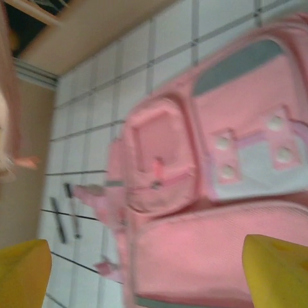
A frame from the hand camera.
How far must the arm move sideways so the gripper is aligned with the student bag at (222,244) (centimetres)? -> Right by 8 cm
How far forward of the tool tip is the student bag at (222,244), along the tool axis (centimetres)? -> Approx. 12 cm
